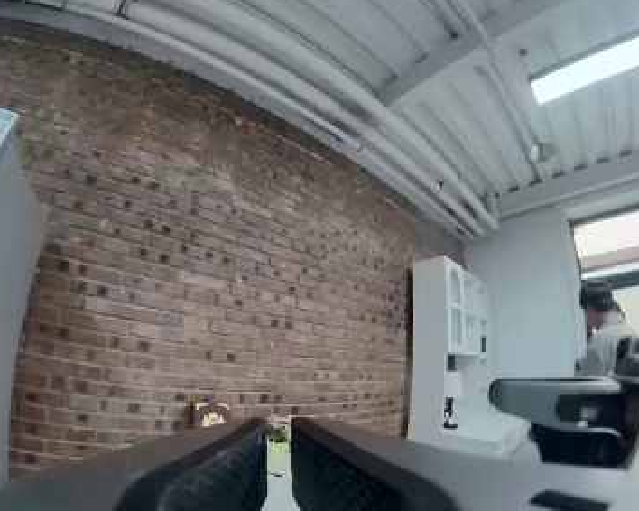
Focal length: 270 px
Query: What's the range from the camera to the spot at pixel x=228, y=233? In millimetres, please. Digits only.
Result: 1172
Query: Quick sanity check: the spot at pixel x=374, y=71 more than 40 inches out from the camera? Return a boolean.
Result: True
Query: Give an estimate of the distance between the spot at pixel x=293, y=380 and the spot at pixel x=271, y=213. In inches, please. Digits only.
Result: 32.8
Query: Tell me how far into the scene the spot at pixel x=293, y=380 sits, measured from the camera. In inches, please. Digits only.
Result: 47.7
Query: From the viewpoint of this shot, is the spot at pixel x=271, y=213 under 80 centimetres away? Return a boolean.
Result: False
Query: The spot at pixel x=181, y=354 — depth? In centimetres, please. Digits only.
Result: 90.8
